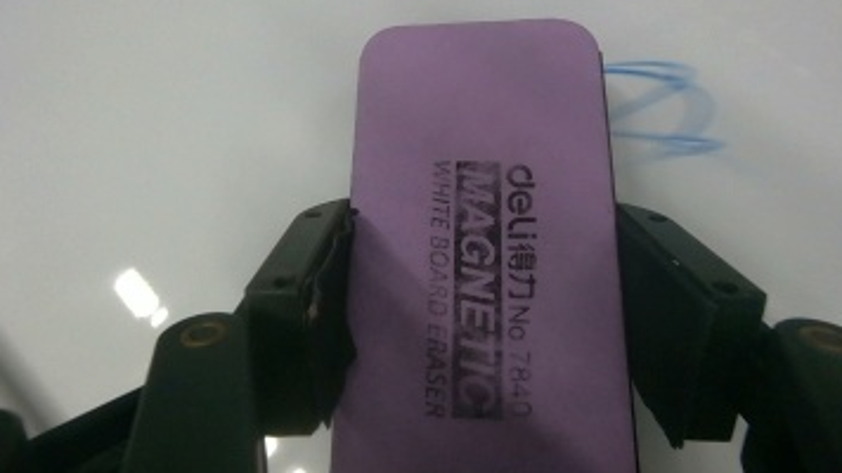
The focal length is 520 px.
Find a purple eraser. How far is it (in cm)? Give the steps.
Position in the image: (481, 412)
Edge pixels: (353, 260), (616, 260)
Size in the image = 616 - 353 = 263 px
Physical size ≈ 4.3 cm
Distance from the camera = focal length * physical size / size in the image = 520 * 4.3 / 263 = 8.5 cm
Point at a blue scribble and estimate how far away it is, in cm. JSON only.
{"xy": [684, 143], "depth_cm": 12.7}
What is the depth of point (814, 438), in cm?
5.2
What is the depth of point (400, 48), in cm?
9.6
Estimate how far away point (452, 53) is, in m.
0.094
